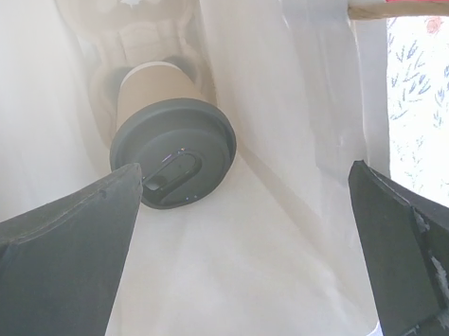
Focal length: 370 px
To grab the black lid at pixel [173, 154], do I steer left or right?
left
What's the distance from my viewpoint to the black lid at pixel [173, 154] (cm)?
23.3
